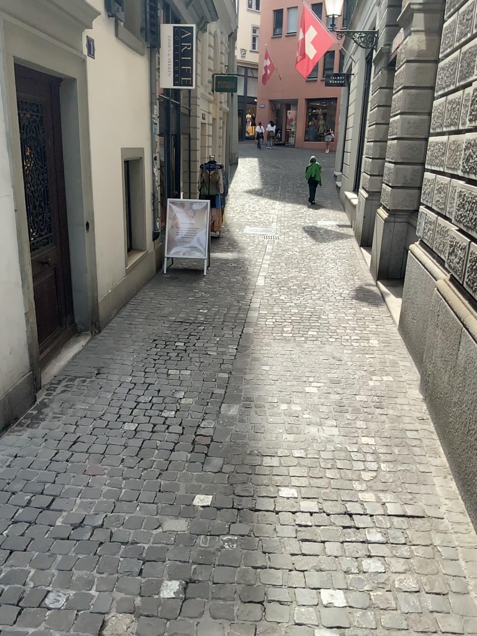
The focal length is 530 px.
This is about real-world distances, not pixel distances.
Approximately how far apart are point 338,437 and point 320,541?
1.01 m

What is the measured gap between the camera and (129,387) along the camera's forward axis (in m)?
3.99

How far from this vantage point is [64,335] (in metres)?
4.75

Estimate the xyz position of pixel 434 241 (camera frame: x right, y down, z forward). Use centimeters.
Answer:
(155, -55, 416)

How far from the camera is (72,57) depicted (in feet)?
13.5

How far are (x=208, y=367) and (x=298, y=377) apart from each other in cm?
76

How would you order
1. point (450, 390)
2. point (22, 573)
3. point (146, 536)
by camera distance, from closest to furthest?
point (22, 573) → point (146, 536) → point (450, 390)

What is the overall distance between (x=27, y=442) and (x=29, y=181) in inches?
66.3

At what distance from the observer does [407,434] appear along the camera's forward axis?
3402mm

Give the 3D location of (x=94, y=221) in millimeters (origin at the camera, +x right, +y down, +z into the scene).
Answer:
(-1284, -807, 4742)

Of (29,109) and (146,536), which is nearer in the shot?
(146,536)

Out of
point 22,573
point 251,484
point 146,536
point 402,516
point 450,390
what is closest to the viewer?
point 22,573

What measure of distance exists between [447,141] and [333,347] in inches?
77.9

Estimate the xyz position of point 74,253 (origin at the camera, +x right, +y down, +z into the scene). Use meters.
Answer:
(-1.45, -0.51, 4.69)

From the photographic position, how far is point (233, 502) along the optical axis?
2701mm

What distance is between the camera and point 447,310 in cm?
332

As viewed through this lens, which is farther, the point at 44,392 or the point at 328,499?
the point at 44,392

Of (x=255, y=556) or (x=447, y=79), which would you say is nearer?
(x=255, y=556)

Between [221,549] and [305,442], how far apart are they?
3.60ft

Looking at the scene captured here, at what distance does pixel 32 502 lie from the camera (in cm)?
262

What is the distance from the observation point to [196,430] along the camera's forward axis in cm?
344

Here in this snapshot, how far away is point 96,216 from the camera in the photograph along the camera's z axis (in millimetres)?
4828

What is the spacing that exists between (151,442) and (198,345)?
1754 mm
